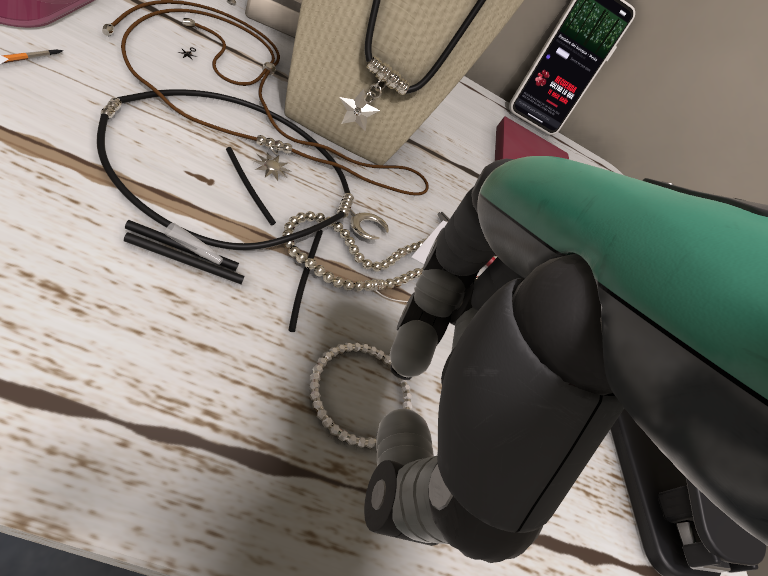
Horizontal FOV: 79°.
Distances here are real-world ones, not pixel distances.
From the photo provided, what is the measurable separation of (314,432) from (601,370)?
0.185m

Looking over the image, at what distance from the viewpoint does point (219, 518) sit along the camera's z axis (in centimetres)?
20.5

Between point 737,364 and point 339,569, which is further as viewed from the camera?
point 339,569

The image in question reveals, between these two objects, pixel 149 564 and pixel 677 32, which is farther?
pixel 677 32

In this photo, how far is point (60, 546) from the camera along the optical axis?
0.187 metres

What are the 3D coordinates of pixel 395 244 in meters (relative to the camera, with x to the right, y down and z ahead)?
(0.009, -0.033, 0.356)

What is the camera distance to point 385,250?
0.347 m

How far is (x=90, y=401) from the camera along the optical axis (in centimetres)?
20.9

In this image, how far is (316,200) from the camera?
1.134ft

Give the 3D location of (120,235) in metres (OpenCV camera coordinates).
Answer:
(-0.147, -0.029, 0.261)

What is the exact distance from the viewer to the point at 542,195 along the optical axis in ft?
0.378

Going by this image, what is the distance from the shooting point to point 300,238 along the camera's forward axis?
318 millimetres

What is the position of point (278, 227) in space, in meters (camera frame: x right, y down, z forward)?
(-0.071, -0.041, 0.315)

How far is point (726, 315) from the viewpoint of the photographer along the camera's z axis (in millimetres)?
66

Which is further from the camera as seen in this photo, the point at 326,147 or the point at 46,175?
the point at 326,147

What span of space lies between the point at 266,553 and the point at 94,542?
2.66 inches

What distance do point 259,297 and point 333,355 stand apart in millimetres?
56

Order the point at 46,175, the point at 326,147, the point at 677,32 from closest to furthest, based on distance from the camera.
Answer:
the point at 46,175
the point at 326,147
the point at 677,32

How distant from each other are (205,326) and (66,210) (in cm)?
9.9

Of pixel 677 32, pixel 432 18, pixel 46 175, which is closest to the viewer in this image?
pixel 46 175

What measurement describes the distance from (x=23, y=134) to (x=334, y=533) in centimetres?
28.0

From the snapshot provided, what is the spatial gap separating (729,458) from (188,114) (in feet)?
1.194

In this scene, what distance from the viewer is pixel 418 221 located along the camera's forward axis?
0.384 meters
